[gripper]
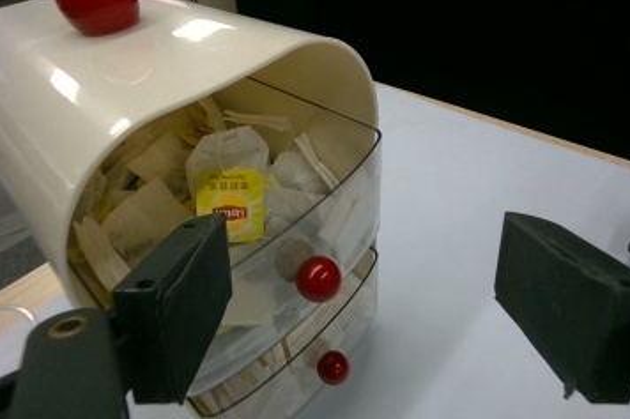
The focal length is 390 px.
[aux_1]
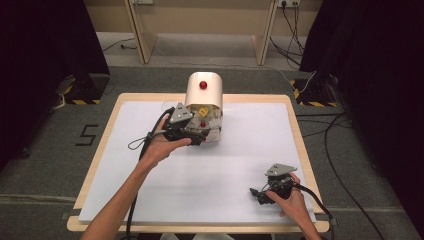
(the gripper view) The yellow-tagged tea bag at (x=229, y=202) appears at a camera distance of seventeen centimetres.
